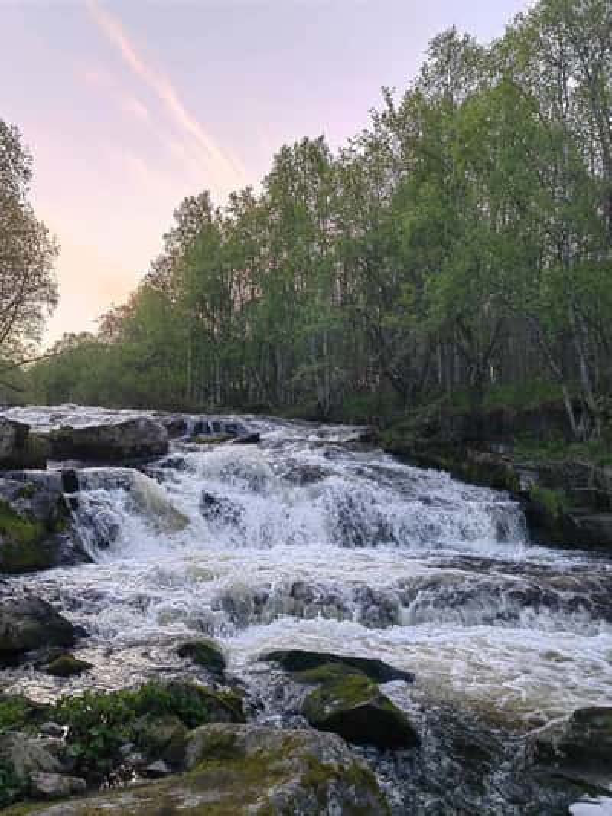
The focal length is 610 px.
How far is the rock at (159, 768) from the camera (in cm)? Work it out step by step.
Opposite edges: (144, 769), (171, 769)
True span ~ 23.3 cm
Span in pixels = 171 - 144 = 27 px
Distance = focal length * true span / span in pixels = 610 * 23.3 / 27 = 526.4 cm
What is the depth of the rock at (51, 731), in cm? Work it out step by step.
Opposite edges: (39, 728), (67, 732)
True span ~ 27.9 cm
Span in pixels = sqrt((67 - 39)**2 + (732 - 728)**2) = 28 px
Distance = focal length * true span / span in pixels = 610 * 27.9 / 28 = 607.8 cm
